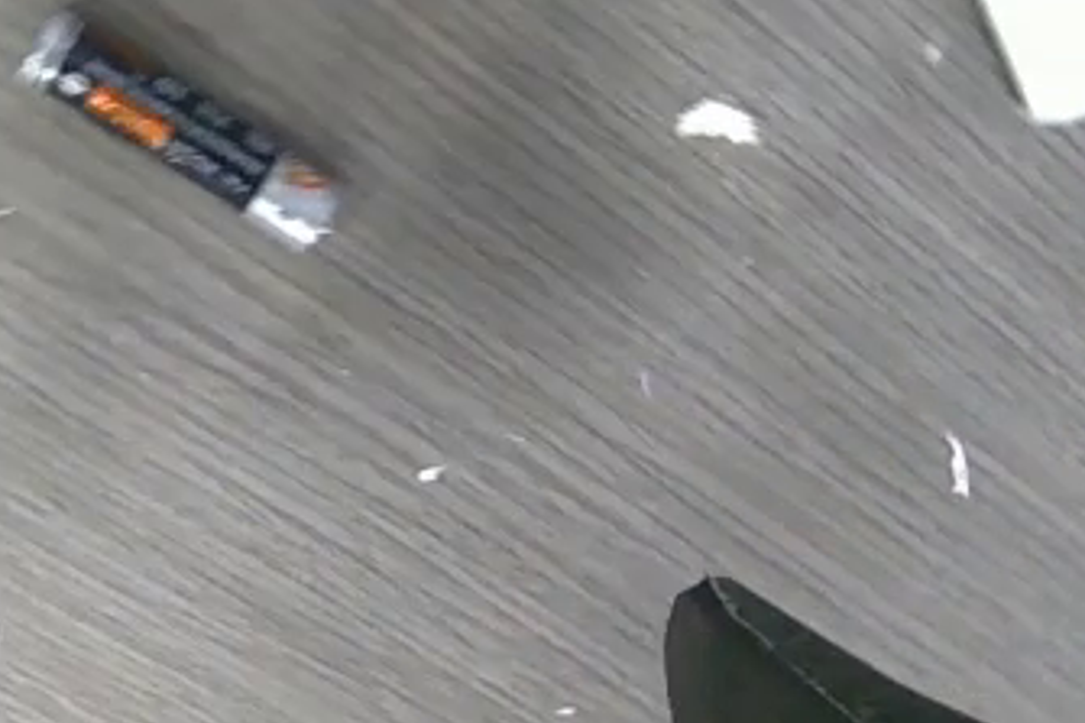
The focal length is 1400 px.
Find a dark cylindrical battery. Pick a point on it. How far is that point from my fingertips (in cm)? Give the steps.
Where the fingertips would meet: at (322, 588), depth: about 14.9 cm
Dark cylindrical battery: at (89, 69), depth: about 17.0 cm
Ahead = object depth - fingertip depth = 17.0 - 14.9 = 2.1 cm
Right of the fingertips: about -2.9 cm
Down from the fingertips: about -6.0 cm
Straight-line distance = sqrt(ahead^2 + right^2 + down^2) = sqrt(2.1^2 + (-2.9)^2 + (-6.0)^2) = 7.0 cm
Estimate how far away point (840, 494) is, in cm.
20.4
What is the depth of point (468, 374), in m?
0.196
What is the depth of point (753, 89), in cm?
17.6
